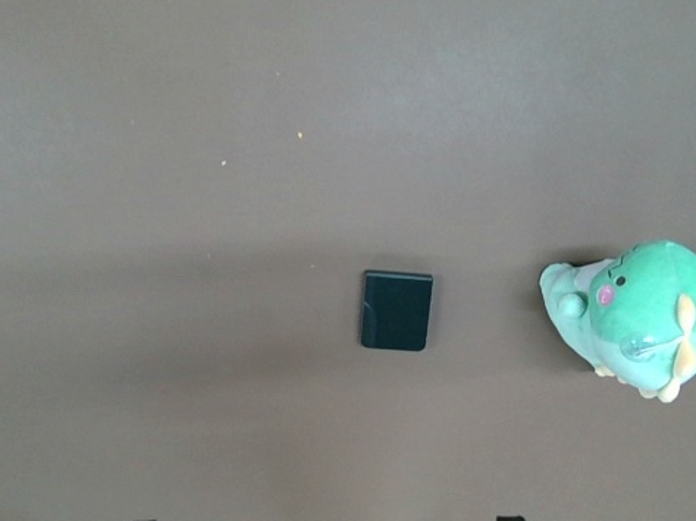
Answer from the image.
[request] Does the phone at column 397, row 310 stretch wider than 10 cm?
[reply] no
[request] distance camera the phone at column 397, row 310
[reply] 60.5 cm
